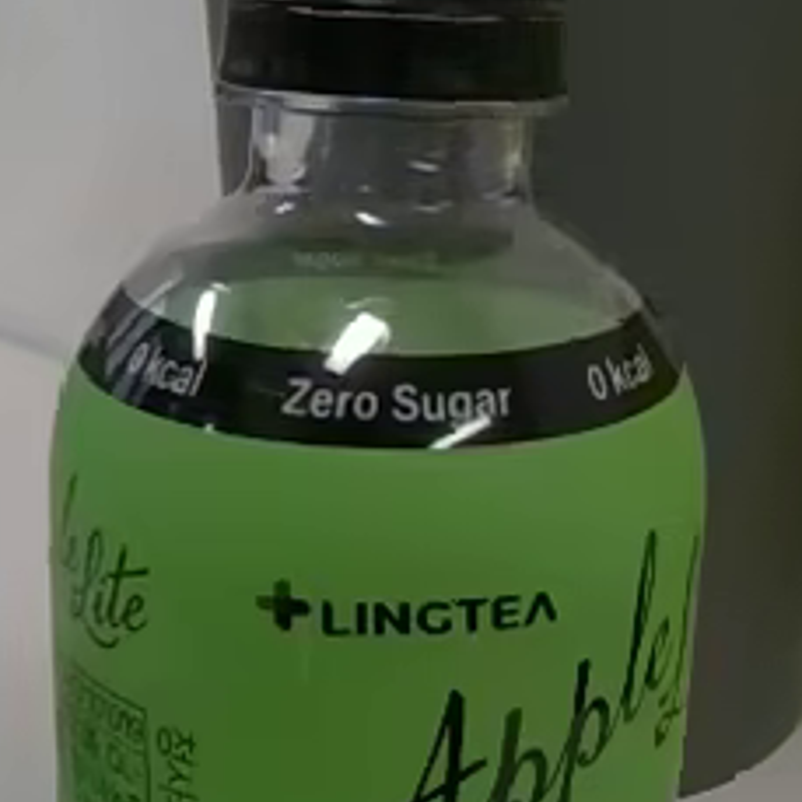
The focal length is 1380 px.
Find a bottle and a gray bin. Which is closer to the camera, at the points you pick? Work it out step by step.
Bottle: pixel (376, 558), depth ≈ 10.5 cm
Gray bin: pixel (761, 68), depth ≈ 26.9 cm
Depths: 10.5 < 26.9
Closer to the camera: bottle
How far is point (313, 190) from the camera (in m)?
0.118
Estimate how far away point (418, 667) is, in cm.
10.7
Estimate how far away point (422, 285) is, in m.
0.112
